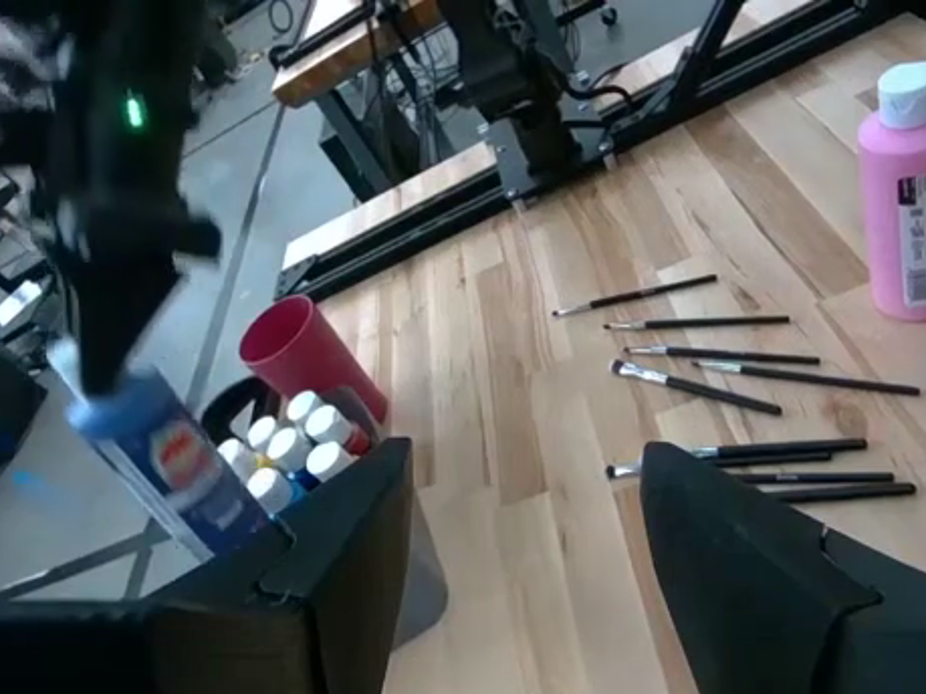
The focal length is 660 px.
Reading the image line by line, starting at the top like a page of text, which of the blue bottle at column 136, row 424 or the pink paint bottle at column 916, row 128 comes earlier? the pink paint bottle
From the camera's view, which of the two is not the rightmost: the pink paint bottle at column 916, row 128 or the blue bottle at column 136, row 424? the blue bottle
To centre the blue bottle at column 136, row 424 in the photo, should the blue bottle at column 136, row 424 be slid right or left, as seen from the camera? right
